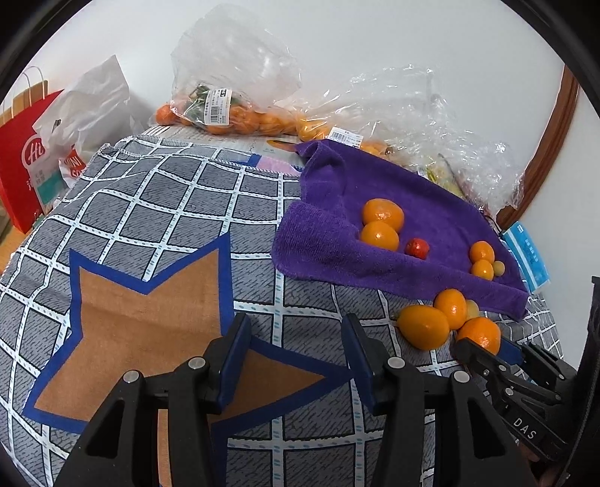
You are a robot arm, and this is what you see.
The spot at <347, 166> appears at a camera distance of 11 inches.
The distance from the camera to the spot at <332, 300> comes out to 6 inches.
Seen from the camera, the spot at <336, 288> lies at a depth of 6 inches.
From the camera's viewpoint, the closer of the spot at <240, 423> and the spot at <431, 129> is the spot at <240, 423>.
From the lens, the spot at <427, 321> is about 5 inches away.
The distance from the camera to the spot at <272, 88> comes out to 9 inches.
